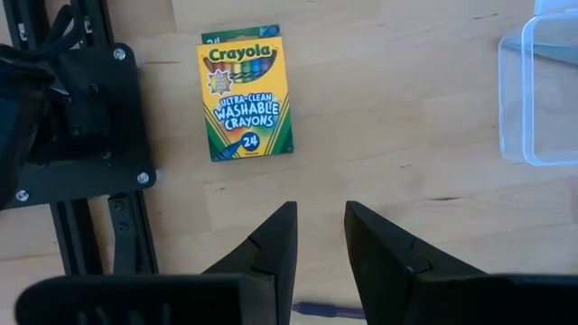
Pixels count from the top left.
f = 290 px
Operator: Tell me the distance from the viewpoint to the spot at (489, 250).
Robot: 29 centimetres
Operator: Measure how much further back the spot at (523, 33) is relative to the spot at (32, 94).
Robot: 13 centimetres
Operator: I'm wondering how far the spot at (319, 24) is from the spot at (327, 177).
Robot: 14 centimetres
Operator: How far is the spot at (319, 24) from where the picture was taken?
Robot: 27 centimetres
